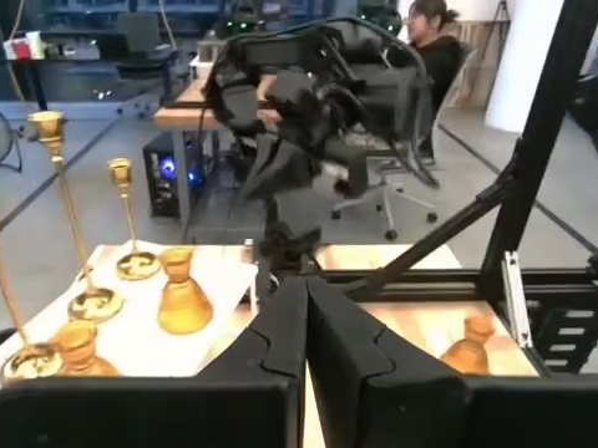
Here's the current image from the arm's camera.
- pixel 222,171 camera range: 302.9 cm
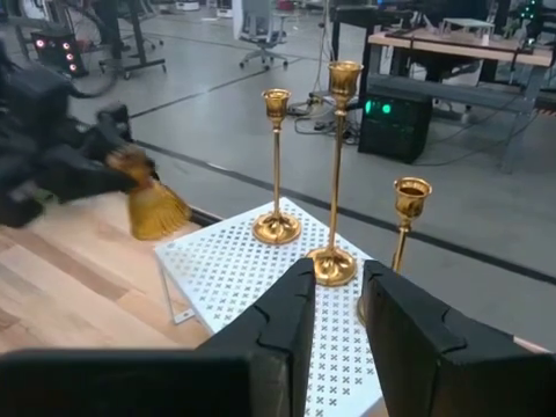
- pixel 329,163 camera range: 273.4 cm
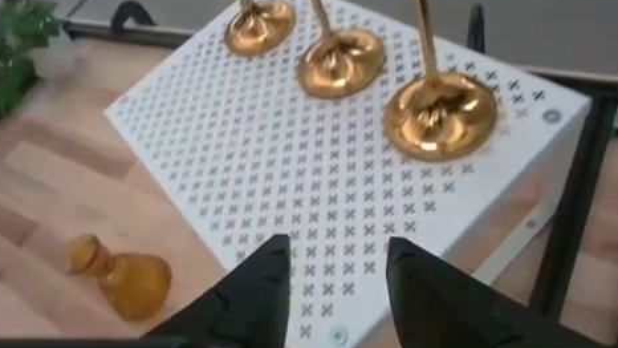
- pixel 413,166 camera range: 25.6 cm
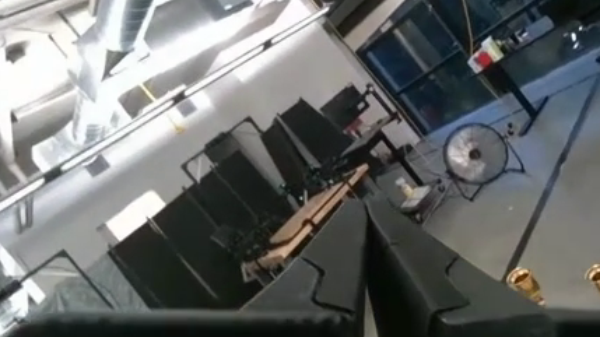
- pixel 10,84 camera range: 332.8 cm
